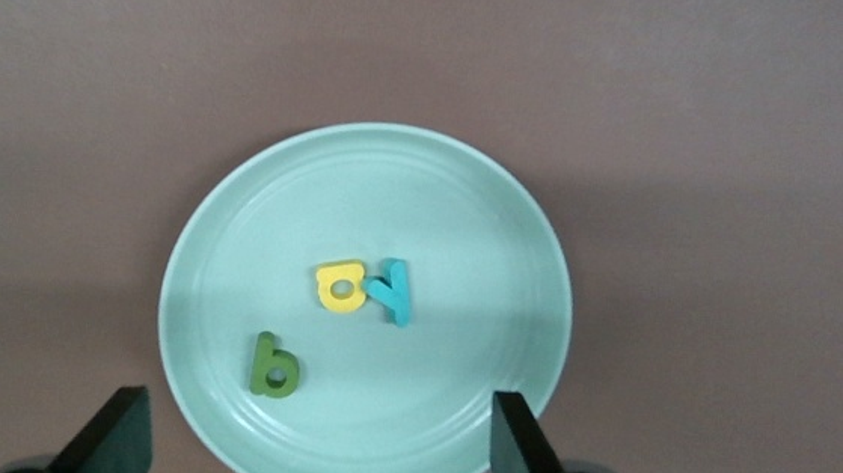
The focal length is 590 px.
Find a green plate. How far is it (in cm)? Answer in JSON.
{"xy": [496, 205], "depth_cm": 28.3}
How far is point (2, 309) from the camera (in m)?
0.292
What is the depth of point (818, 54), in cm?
29.4
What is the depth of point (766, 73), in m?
0.295
